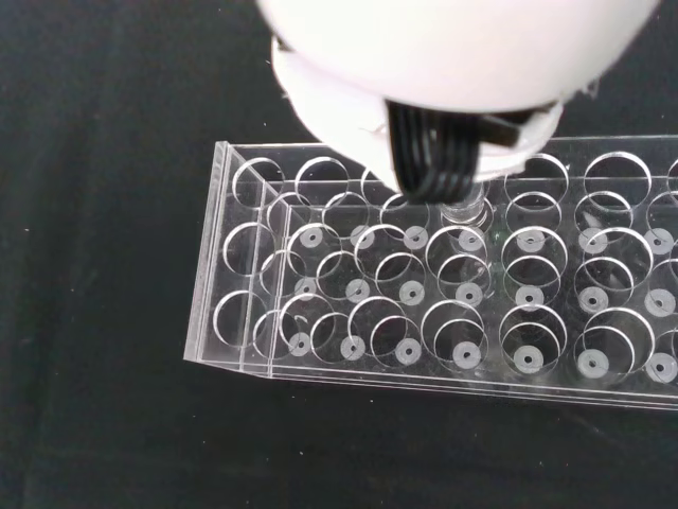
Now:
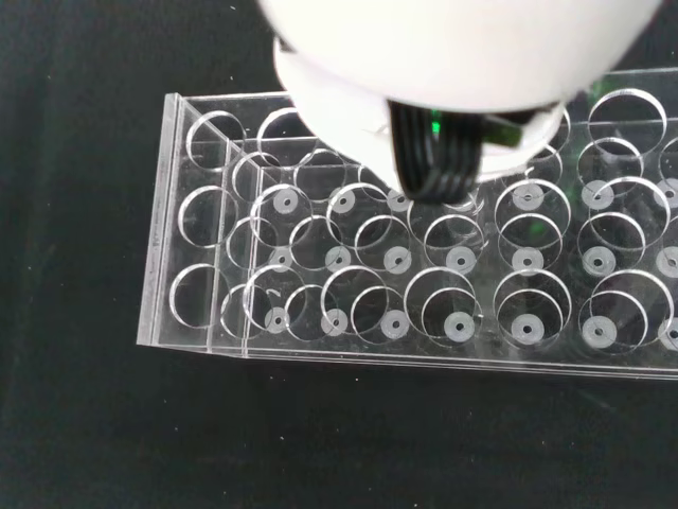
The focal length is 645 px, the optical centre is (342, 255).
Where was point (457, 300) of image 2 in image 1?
[464, 331]
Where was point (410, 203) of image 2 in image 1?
[425, 240]
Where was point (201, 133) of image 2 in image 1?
[244, 175]
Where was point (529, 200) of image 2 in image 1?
[531, 244]
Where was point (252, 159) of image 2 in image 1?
[284, 199]
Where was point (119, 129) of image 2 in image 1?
[160, 167]
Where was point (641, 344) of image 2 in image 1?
[629, 375]
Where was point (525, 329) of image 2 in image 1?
[526, 359]
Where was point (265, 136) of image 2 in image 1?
[301, 179]
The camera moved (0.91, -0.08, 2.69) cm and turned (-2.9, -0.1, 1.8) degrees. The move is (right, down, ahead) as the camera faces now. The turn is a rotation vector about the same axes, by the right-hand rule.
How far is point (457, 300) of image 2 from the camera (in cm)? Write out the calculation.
In image 1: (464, 331)
Lens distortion: small
Corrected for the turn = (464, 331) rotated by (2.9, 0.1, -1.8) degrees = (466, 294)
Parallax in x = 466 - 457 = 9 px, too small to triangulate
Estimated depth ≈ 23.9 cm
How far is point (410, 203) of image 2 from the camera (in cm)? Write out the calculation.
In image 1: (425, 240)
Lens distortion: small
Corrected for the turn = (425, 240) rotated by (2.9, 0.1, -1.8) degrees = (425, 205)
Parallax in x = 425 - 410 = 15 px
Pixels from centre = 425 - 342 = 83 px
Depth = (focal length * move right - pixels from centre * move ahead) / parallax = (645 * 0.91 - 83 * 2.69) / 15 = (586.95 - 223.27) / 15 = 363.68 / 15 = 24.2 cm
